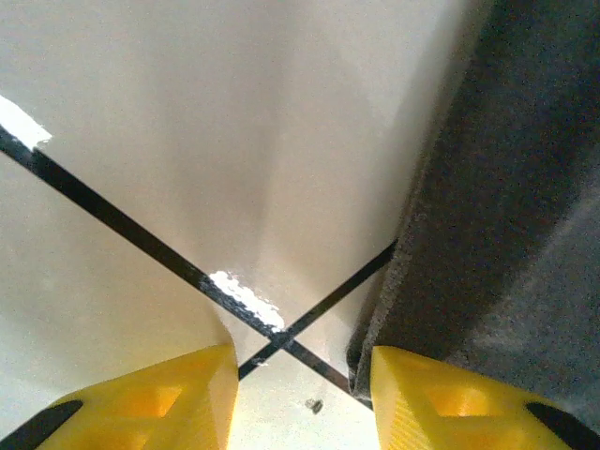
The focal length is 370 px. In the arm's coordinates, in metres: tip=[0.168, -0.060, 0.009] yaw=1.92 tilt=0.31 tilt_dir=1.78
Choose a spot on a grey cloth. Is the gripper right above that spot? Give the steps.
Grey cloth: pixel (490, 290)
Where the gripper would land: (300, 354)
Gap right in the image ≈ 0.048 m
Gap up in the image ≈ 0.017 m
Image right, in the arm's axes = (cos(yaw), sin(yaw)) = (cos(1.92), sin(1.92)) = (-0.342, 0.940)
Image up, in the arm's axes = (-sin(yaw), cos(yaw)) = (-0.940, -0.342)
Move = gap right · image right + gap up · image up = 0.048 · (-0.342, 0.940) + 0.017 · (-0.940, -0.342) = (-0.032, 0.039) m
New position = tip + move = (0.168, -0.060) + (-0.032, 0.039) = (0.136, -0.021) m
Length of the move = √((-0.032)² + 0.039²) = 0.050 m
Lined up (within 0.02 m)? 0.050 ≥ 0.02, so no
